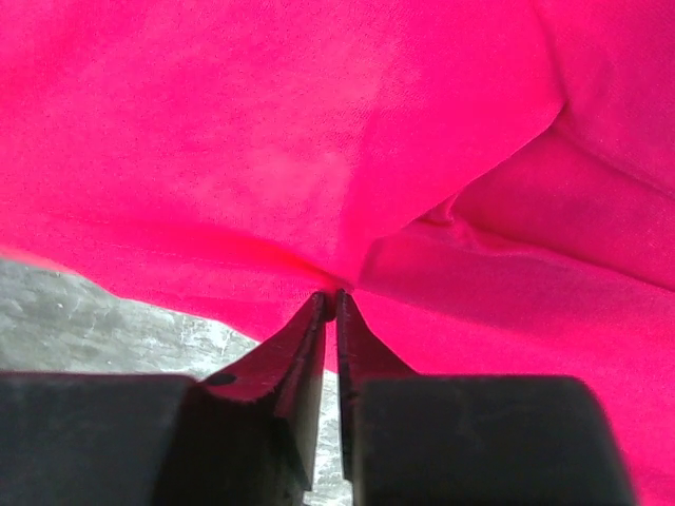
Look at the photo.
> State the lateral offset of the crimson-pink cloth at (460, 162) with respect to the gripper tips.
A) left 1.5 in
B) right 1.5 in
B) right 1.5 in
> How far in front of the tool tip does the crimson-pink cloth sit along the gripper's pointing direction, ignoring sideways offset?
0.6 in
